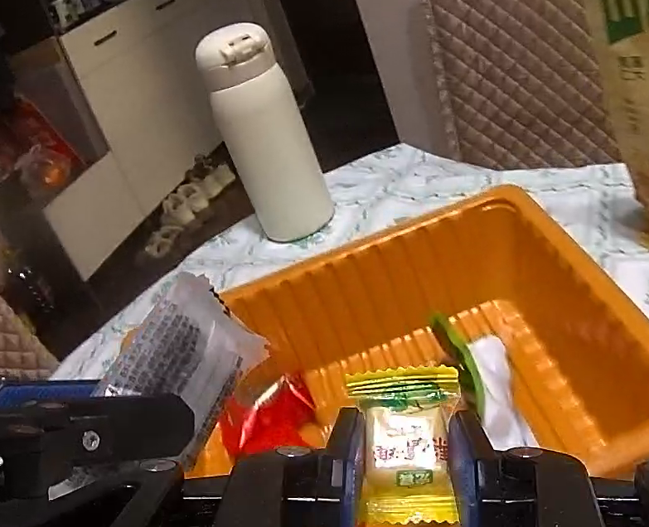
Using depth, how far is the point at (38, 300) from the point at (572, 501)? Answer in inches.
about 94.2 in

Taking depth into account, what's the distance between the point at (412, 292) and the point at (552, 298)? Answer in inches.
about 3.7 in

Which one is closer up, the point at (552, 298) or the point at (38, 300)?
the point at (552, 298)

Is it the point at (233, 219) or the point at (412, 292) that's farther from the camera?
the point at (233, 219)

Say the depth of the point at (591, 126). Answer in inches.
about 39.8 in

Need the camera-distance difference: the point at (36, 297) minus the point at (572, 501). Answer in inches.
about 82.9 in

